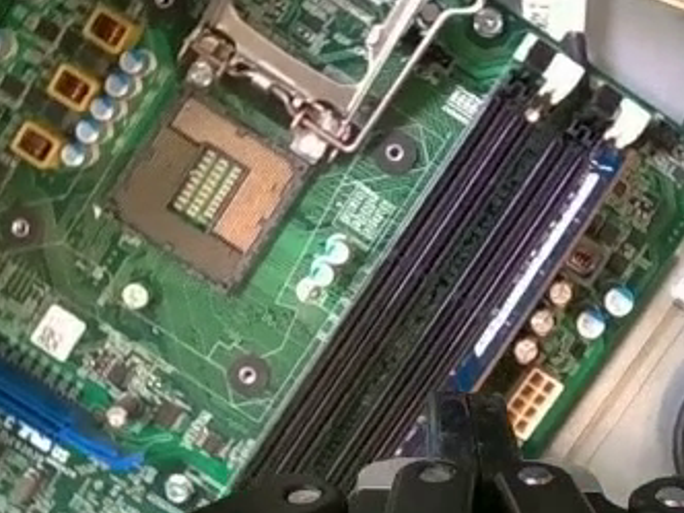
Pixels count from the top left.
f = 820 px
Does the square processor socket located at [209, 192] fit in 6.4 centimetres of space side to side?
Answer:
yes
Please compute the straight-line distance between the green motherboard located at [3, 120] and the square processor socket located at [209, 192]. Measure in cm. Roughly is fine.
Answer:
6
